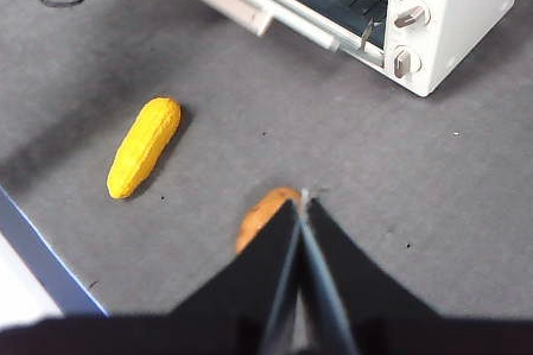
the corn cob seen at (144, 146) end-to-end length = 13.1 cm.
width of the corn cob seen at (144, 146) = 4.7 cm.
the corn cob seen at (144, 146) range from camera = 60.7 cm.
